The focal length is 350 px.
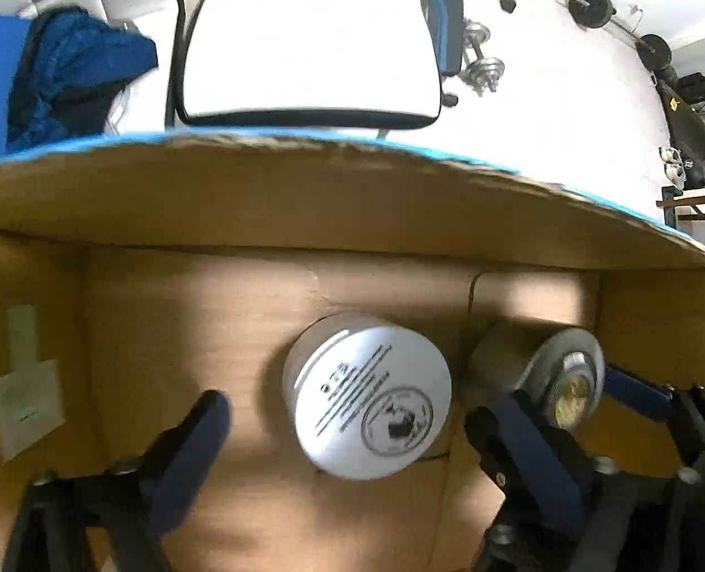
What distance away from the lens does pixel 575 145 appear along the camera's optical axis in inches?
43.94

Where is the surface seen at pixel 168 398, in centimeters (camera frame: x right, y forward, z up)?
(-9.1, 14.6, -5.5)

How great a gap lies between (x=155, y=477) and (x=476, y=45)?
4.250 feet

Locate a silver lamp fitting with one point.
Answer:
[545, 373]

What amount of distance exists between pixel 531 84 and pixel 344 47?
1.01m

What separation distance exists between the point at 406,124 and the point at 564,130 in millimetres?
1046

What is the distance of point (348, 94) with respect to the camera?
464 mm

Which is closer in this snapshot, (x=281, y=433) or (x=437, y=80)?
(x=281, y=433)

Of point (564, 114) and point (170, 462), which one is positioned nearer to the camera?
point (170, 462)

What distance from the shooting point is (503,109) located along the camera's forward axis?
1012 mm

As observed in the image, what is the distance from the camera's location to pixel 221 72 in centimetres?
41.7

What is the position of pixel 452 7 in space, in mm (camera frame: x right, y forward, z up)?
(310, 797, 898)

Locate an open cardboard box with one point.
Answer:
[192,317]

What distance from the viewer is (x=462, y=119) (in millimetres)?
968

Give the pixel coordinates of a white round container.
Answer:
(369,401)

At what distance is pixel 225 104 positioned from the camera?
1.393ft

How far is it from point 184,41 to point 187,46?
0.050ft

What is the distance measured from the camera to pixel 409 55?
482 mm

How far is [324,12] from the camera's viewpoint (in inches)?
17.87

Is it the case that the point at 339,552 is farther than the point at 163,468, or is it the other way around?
the point at 339,552
